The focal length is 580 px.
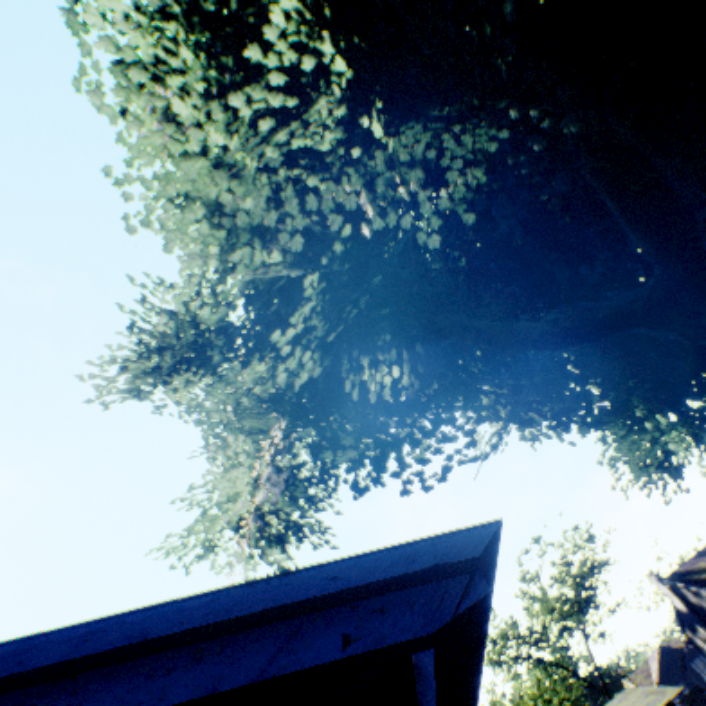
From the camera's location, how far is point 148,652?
138 centimetres

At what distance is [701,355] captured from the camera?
23.4 metres

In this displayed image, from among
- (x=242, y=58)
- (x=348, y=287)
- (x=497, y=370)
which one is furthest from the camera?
(x=497, y=370)

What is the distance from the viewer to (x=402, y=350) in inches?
735

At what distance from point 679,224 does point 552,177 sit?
257 inches

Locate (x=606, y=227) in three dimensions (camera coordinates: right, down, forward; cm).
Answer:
(948, -464, 2087)

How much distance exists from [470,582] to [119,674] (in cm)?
85

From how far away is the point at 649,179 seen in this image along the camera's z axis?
51.7ft

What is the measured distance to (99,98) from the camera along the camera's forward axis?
50.1 feet

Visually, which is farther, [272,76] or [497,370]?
[497,370]

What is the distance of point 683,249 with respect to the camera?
16553 mm

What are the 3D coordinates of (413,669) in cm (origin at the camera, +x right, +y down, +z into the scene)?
(20, 105, 181)

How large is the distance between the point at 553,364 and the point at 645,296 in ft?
16.5

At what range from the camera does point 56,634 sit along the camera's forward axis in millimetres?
1373

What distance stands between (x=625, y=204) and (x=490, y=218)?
11.9 meters

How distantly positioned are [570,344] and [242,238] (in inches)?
448

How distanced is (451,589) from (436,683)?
16.5 inches

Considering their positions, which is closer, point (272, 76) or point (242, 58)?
point (272, 76)

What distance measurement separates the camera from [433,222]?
12529 millimetres

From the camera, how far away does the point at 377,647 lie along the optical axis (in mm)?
1312

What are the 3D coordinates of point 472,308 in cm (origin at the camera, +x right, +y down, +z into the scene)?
(523, -184, 2446)

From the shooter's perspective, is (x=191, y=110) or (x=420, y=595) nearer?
(x=420, y=595)

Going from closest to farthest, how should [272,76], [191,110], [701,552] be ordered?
[272,76] < [191,110] < [701,552]
